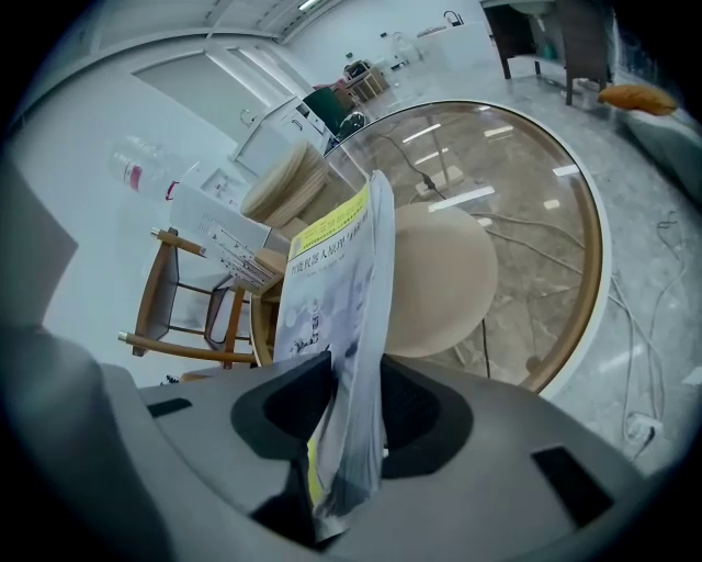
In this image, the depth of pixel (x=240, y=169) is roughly 117 centimeters.
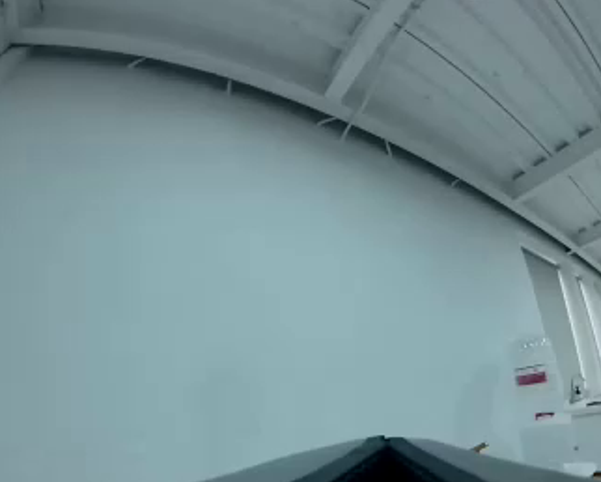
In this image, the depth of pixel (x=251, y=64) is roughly 157 centimeters.
